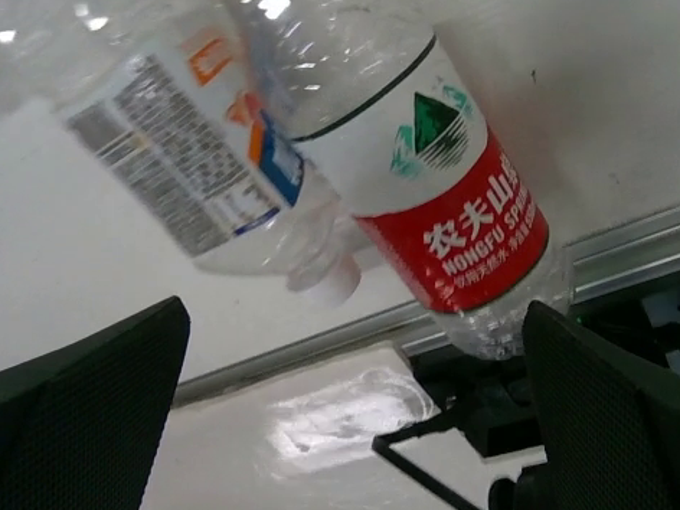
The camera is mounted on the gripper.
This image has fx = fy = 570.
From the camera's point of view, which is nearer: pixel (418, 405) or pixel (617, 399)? pixel (617, 399)
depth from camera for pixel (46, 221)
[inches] 12.3 inches
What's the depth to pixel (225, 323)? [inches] 13.3 inches
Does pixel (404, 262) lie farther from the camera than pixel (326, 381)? no
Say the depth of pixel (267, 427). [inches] 15.4 inches
